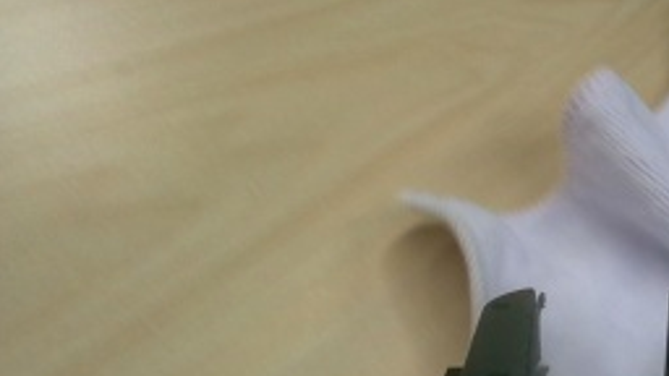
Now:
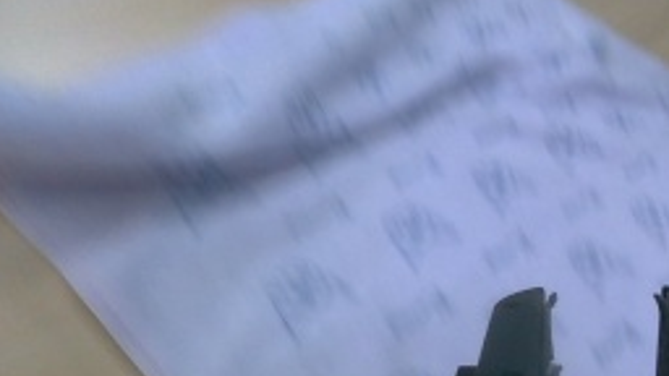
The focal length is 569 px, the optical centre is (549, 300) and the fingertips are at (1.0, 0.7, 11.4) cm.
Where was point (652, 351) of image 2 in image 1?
[662, 351]
